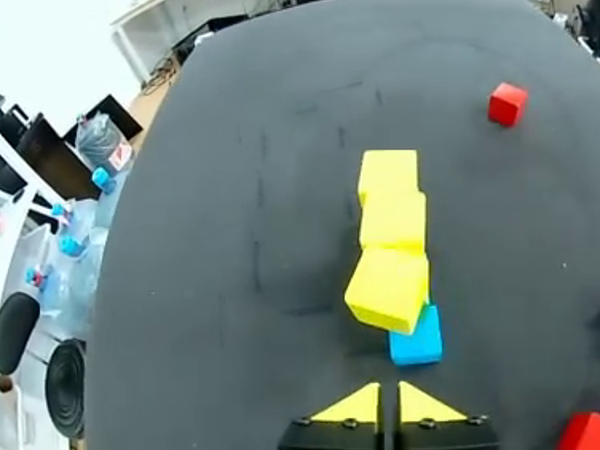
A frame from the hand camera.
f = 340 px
(1) Is the spot at 235,276 located more distant from the camera compared to the yellow cubes seen at 385,238?
Solution: yes
(2) Which one's further back, the spot at 130,98 or the spot at 307,286?
Solution: spot at 130,98
(3) Compared with the spot at 227,0, is the spot at 554,112 closer to the camera?
Solution: yes
(4) quick q: the spot at 158,313 under 66 centimeters from the cam?
Solution: yes
(5) Work out how far the spot at 136,414 is from the camera's viewpoint. Answer in cm. Digits only.
Solution: 24.3
